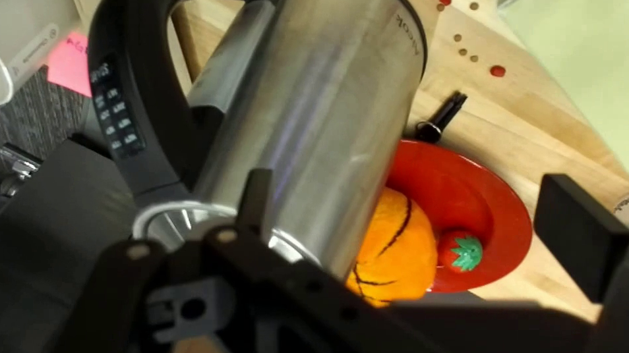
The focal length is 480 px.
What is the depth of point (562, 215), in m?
0.145
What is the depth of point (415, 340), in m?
0.074
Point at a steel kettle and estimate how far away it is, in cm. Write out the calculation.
Pixel: (293, 109)
Edges: (90, 76), (401, 130)
Span in the image = sqrt((401 - 90)^2 + (130 - 76)^2) = 316 px
Actual span ≈ 19.6 cm
Depth = focal length * actual span / span in the image = 480 * 19.6 / 316 = 29.8 cm
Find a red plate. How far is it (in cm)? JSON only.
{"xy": [468, 201], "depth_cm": 48.1}
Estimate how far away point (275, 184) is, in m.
0.241
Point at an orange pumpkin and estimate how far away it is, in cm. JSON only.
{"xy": [392, 275], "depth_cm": 44.8}
